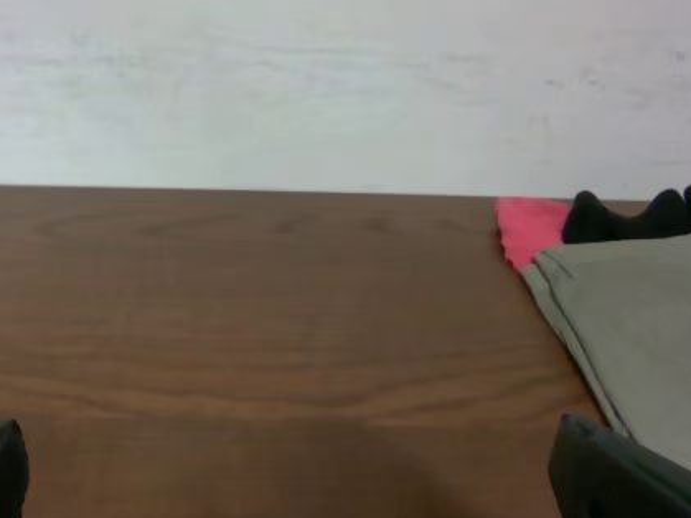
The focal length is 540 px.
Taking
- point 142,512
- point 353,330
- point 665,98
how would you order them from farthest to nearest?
point 665,98
point 353,330
point 142,512

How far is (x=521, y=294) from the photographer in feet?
1.519

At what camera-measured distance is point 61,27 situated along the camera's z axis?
0.491 metres

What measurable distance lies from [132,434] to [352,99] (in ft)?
1.285

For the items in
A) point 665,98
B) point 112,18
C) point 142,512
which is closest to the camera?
point 142,512

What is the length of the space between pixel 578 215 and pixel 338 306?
0.273 meters

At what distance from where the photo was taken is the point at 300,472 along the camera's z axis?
287 mm

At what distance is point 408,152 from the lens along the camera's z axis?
591 mm

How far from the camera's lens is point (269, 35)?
513 mm

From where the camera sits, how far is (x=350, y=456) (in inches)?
11.81

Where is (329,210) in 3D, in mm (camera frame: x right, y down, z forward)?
(-19, -52, 574)

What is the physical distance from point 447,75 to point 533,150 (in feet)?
0.432

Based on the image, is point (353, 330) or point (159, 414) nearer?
point (159, 414)

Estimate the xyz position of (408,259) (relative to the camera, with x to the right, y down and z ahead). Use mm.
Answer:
(55, 1, 497)

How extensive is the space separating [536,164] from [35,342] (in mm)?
525

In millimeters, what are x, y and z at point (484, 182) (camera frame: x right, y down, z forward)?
(152, -85, 618)

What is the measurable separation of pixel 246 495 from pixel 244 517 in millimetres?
13

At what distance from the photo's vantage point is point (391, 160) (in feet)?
1.945

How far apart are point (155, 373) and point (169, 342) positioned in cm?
3.2

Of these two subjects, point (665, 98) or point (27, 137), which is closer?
point (27, 137)

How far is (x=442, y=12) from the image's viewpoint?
1.716 ft

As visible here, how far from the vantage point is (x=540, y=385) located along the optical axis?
0.367 metres

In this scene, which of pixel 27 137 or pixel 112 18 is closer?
pixel 112 18
